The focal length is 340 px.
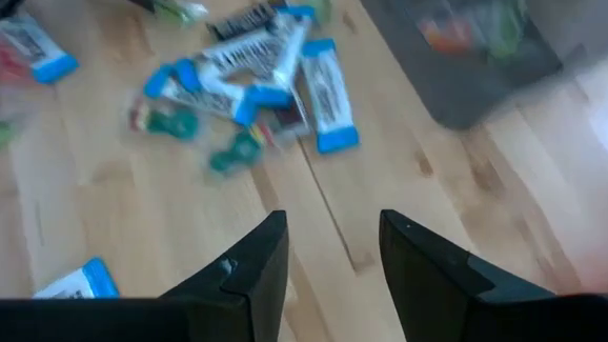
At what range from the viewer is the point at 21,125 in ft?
0.942

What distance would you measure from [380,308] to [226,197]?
0.138 meters

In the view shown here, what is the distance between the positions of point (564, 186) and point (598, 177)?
0.091 feet

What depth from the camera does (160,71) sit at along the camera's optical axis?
11.37 inches

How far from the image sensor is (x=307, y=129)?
0.264m

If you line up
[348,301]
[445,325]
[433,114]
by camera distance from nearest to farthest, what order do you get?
[445,325] → [348,301] → [433,114]

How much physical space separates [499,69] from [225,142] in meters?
0.231

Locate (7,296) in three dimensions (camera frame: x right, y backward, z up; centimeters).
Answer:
(-21.5, -25.0, -9.1)

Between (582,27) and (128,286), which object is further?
(582,27)

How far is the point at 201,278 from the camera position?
6.3cm

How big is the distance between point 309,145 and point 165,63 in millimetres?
147

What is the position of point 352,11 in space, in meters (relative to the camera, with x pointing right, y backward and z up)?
(0.044, -0.305, 0.143)

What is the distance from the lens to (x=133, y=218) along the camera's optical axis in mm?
262

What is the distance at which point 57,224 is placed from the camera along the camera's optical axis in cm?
26.3

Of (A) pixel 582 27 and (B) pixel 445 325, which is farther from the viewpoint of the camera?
(A) pixel 582 27

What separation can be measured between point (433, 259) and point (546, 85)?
27.8 centimetres

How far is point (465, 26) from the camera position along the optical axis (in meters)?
0.280

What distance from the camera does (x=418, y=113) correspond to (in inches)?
10.85

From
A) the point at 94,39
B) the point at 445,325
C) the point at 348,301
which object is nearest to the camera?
the point at 445,325

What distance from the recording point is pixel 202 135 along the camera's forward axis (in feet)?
0.912

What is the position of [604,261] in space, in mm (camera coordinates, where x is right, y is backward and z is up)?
(213, -238, -64)

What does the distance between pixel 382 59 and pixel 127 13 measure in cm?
23.6

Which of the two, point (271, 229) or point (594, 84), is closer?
point (271, 229)
